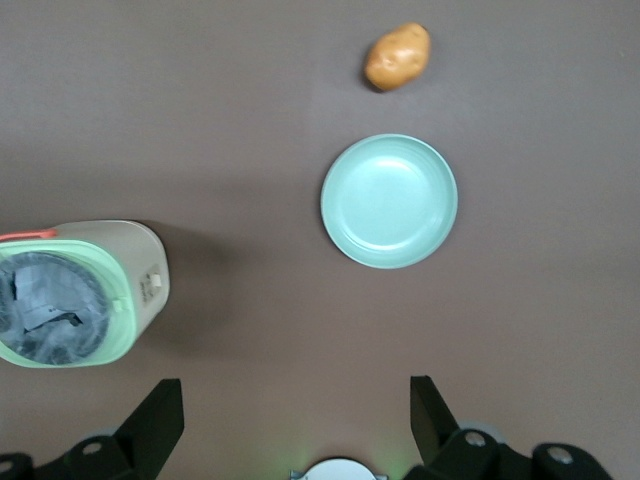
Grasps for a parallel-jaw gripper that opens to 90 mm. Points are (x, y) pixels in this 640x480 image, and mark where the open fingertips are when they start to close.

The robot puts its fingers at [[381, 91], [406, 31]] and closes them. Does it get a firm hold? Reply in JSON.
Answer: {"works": false, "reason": "finger_hits_object"}

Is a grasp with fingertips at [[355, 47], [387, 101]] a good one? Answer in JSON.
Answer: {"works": false, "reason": "slips"}

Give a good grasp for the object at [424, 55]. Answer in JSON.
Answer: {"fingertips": [[383, 29], [410, 89]]}

